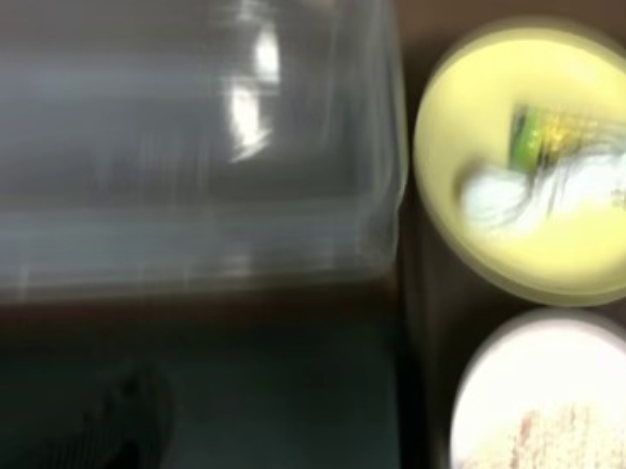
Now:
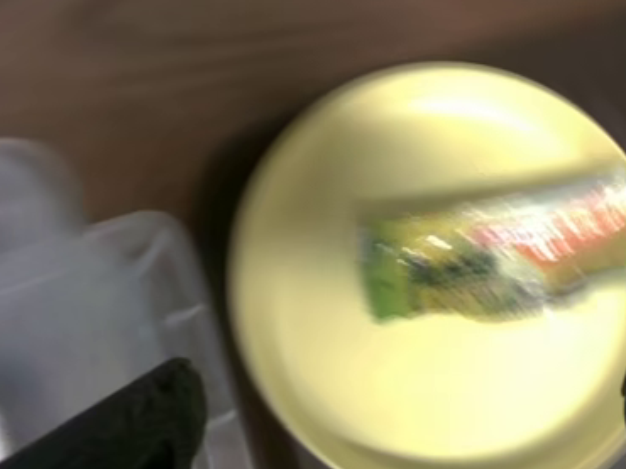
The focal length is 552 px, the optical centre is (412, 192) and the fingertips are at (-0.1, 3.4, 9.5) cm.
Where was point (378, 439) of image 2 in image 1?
[481, 241]
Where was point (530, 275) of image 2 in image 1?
[616, 177]
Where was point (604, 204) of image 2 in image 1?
out of view
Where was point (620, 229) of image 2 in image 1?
out of view
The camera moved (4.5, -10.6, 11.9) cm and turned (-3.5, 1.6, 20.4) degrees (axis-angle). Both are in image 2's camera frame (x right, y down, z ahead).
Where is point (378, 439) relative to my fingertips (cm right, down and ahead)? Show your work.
Match in image 1: (481, 241)
Lens distortion: small
Corrected for the turn = (481, 241) rotated by (3.5, -1.6, -20.4) degrees = (472, 184)
Shift in y = 184 − 439 = -255 px
Pixels from centre = 184 − 192 = -8 px
Depth = (focal length × move down − pixels from centre × move ahead) ÷ shift = (552 × (-10.6) − (-8) × 11.9) ÷ (-255) = (-5851.2 − (-95.2)) ÷ (-255) = -5756 ÷ (-255) = 22.6 cm
Right of the camera = (x − centre x) × depth ÷ focal length = (378 − 412) × 22.6 ÷ 552 = -1.4 cm
Down from the camera = (y − centre y) × depth ÷ focal length = (439 − 192) × 22.6 ÷ 552 = 10.1 cm
From the fingertips = (right, down, depth) − fingertips = (-1.4, 10.1, 22.6) − (-0.1, 3.4, 9.5) = (-1.3, 6.7, 13.1) cm
Is that point where the fingertips would close? no
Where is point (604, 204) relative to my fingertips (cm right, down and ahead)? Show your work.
Match in image 1: out of view, so can't triangulate
Depth by eye ≈ 24.6 cm
Right of the camera = (x − centre x) × depth ÷ focal length = (604 − 412) × 24.6 ÷ 552 = 8.6 cm
Down from the camera = (y − centre y) × depth ÷ focal length = (204 − 192) × 24.6 ÷ 552 = 0.5 cm
From the fingertips = (right, down, depth) − fingertips = (8.6, 0.5, 24.6) − (-0.1, 3.4, 9.5) = (8.7, -2.9, 15.1) cm
Is that point where the fingertips would close? no
